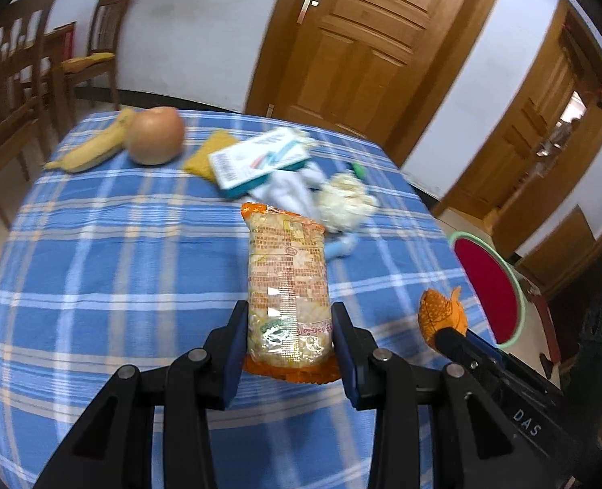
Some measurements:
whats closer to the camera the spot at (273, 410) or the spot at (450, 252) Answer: The spot at (273, 410).
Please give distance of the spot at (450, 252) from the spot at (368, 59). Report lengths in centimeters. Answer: Roughly 133.3 cm.
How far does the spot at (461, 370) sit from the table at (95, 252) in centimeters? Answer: Roughly 24.5 cm.
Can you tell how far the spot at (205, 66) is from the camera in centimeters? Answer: Roughly 106.9 cm.
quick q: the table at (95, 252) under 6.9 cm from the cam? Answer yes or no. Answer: No.
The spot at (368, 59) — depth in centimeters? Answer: Roughly 109.3 cm.
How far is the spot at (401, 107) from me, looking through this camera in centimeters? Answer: Roughly 125.4 cm.
